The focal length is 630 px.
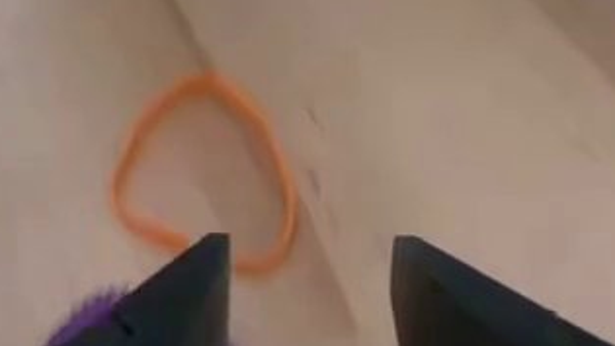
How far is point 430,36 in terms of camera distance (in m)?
0.22

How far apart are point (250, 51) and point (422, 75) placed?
0.06 meters

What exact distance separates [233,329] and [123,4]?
12.7 centimetres

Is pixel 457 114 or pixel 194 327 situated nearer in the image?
pixel 194 327

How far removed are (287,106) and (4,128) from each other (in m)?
0.09

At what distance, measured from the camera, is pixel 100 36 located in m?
0.22

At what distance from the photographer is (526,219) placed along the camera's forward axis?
181 millimetres

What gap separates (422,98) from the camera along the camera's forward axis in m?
0.20

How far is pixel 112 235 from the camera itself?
0.18m

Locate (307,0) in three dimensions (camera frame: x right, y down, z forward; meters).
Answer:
(0.000, -0.062, 0.225)

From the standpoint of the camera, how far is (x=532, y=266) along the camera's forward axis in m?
0.17

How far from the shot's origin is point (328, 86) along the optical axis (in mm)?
205

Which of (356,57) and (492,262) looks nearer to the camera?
(492,262)

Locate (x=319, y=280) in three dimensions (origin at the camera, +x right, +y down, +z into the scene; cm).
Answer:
(0.3, 2.9, 17.1)

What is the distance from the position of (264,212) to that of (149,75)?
6.5cm

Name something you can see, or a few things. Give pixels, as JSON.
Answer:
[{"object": "purple rubber band", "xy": [79, 327]}, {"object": "orange band", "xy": [205, 167]}]

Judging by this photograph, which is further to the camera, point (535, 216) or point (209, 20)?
point (209, 20)

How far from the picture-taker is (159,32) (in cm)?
21.7
